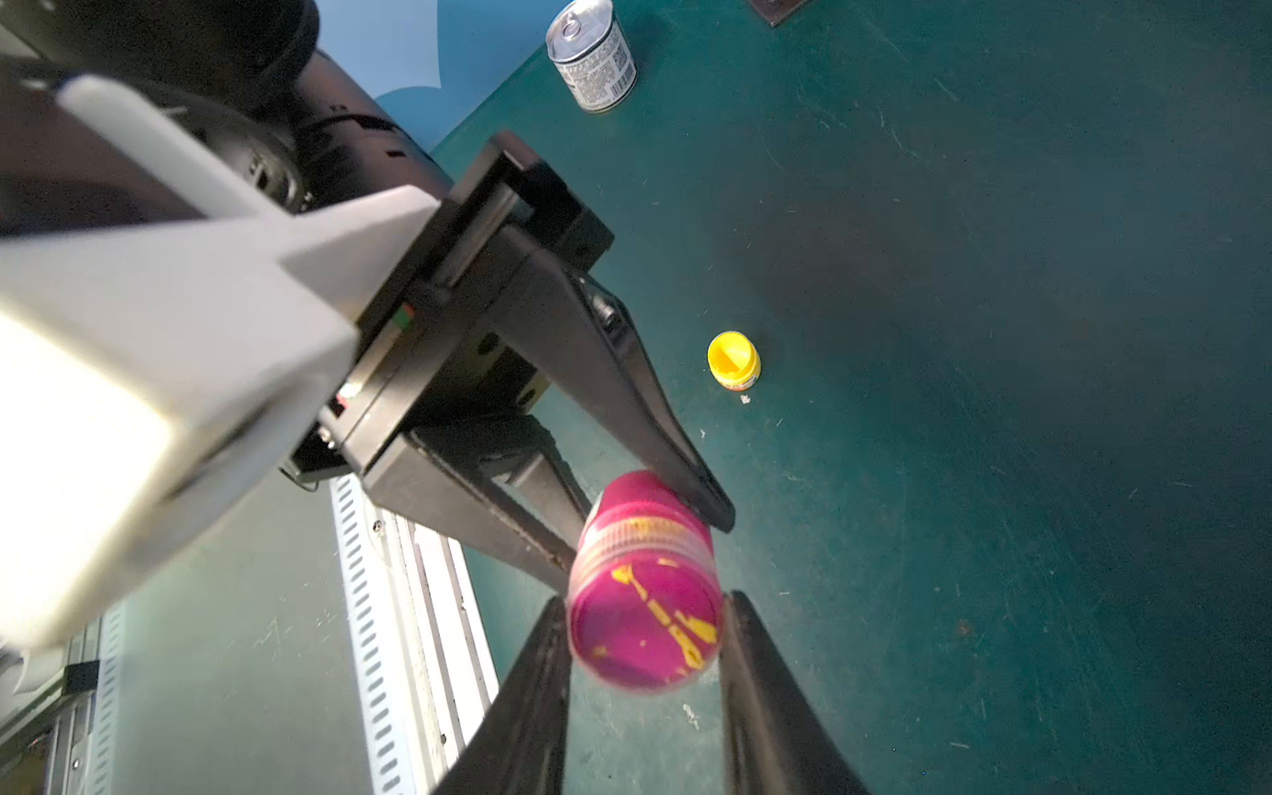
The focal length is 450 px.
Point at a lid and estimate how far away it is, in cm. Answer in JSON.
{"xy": [644, 625], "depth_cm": 8.7}
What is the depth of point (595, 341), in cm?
11.3
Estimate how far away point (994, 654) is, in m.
0.23
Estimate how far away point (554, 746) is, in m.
0.08
